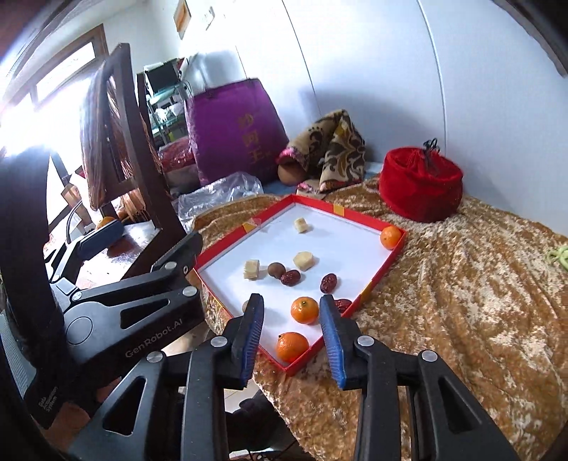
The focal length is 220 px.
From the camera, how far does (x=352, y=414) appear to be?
0.498 feet

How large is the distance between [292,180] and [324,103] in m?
0.26

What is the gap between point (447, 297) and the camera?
0.22m

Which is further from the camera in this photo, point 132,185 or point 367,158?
point 367,158

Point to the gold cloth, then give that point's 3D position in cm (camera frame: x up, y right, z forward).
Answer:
(462, 301), at (-7.5, 22.0, 20.8)

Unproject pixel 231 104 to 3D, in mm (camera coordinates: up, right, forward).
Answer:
(328, -137, 427)

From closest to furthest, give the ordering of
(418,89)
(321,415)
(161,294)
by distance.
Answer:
1. (161,294)
2. (321,415)
3. (418,89)

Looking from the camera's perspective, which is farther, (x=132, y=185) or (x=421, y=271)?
(x=132, y=185)

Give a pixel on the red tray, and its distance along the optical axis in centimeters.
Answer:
[369,285], 25.2 centimeters

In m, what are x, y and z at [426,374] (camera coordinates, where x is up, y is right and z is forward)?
(-0.045, 0.047, 0.054)

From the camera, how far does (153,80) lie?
2.537ft

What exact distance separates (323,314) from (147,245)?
41.4 cm

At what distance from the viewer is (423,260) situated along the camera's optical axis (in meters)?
0.27

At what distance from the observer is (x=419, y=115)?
1.126ft

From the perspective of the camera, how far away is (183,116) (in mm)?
1056

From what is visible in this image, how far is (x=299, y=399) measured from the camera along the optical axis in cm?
18.1

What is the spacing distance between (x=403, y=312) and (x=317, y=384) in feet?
0.43

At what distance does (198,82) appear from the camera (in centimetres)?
110.1

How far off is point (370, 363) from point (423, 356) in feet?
0.07
